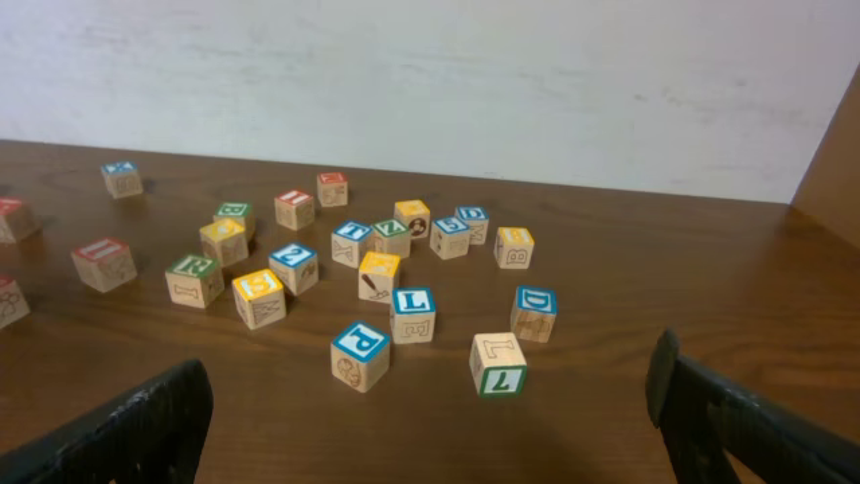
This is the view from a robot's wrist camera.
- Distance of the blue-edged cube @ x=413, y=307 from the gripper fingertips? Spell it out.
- twenty-three centimetres
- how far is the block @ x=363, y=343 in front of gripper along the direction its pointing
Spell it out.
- sixteen centimetres
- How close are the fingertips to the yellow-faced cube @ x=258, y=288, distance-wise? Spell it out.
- twenty-seven centimetres
